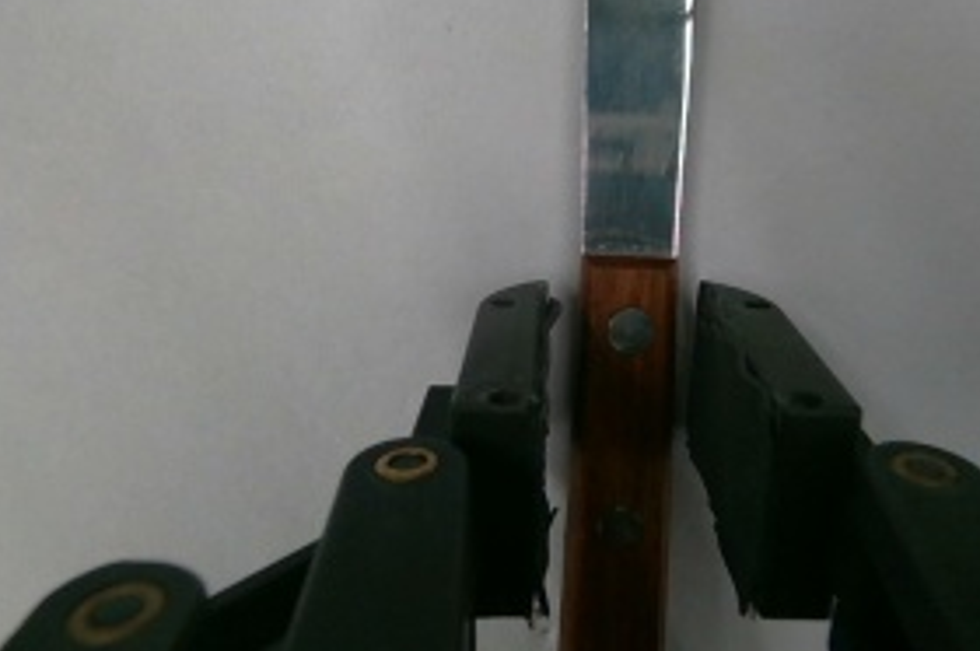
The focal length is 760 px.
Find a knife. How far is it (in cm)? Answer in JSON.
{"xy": [621, 64], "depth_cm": 10.3}
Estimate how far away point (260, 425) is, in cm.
11.0
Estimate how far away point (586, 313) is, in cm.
9.2
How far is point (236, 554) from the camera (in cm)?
11.2
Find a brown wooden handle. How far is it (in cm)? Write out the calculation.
Position in the image: (610, 649)
Opposite edges: (572, 481), (666, 485)
Apparent size = √((666 − 572)² + (485 − 481)²) = 94 px
Actual size ≈ 1.2 cm
Distance from the camera = focal length × actual size ÷ apparent size = 760 × 1.2 ÷ 94 = 9.7 cm
